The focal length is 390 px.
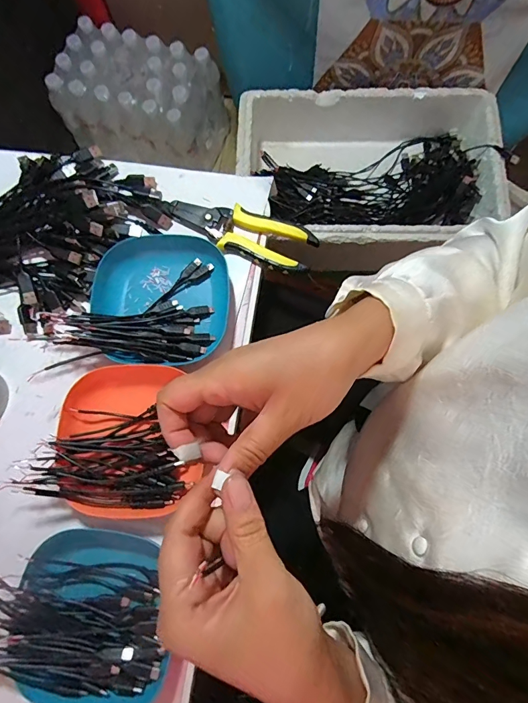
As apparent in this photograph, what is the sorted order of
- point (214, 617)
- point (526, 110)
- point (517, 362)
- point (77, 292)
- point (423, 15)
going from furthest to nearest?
1. point (526, 110)
2. point (423, 15)
3. point (77, 292)
4. point (517, 362)
5. point (214, 617)

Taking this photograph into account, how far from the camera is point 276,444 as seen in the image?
22.8 cm

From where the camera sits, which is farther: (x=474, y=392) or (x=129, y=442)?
(x=129, y=442)

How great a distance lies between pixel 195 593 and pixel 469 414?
18.9 cm

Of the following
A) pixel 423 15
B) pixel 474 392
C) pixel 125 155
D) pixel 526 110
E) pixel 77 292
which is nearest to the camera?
pixel 474 392

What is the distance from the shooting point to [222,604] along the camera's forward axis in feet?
0.633

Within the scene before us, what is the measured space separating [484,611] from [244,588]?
0.116m

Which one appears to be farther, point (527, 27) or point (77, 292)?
point (527, 27)

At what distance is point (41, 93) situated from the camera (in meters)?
0.882

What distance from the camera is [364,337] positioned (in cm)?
24.1

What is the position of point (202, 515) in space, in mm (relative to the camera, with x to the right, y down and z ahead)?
(-34, 91, 217)

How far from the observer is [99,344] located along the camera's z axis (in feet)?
1.276

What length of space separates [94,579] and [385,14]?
0.807 m

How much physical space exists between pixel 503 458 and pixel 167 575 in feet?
0.635

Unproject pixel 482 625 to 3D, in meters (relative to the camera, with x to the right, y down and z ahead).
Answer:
(0.103, 0.129, 0.185)

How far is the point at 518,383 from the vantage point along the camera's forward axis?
22.1 centimetres

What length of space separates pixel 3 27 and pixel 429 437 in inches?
42.93

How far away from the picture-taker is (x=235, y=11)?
0.602 meters

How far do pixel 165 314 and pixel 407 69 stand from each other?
23.90 inches

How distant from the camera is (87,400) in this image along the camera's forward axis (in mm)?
387

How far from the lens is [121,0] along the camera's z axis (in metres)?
0.849

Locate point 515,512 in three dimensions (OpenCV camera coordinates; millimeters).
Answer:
(136, 87, 213)

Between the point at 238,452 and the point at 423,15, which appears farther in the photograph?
the point at 423,15
